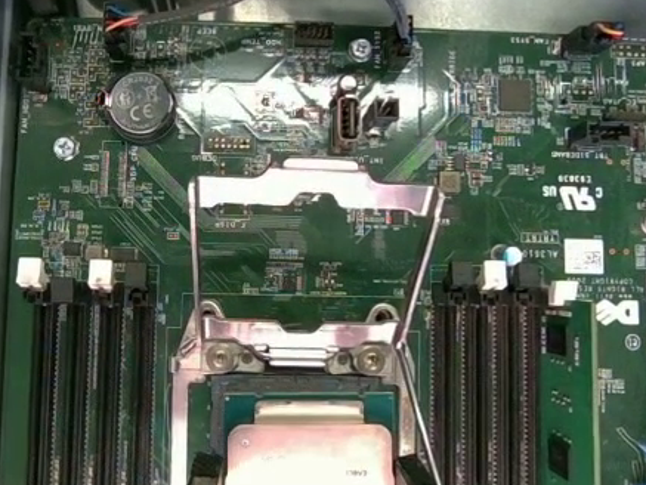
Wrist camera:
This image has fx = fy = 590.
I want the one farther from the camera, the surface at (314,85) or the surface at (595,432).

surface at (314,85)

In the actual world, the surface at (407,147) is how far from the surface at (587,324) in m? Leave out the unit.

0.075

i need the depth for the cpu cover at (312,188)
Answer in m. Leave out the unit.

0.139

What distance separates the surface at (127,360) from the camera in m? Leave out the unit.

0.177

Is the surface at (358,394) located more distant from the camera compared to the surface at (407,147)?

no

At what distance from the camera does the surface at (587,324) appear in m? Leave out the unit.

0.164

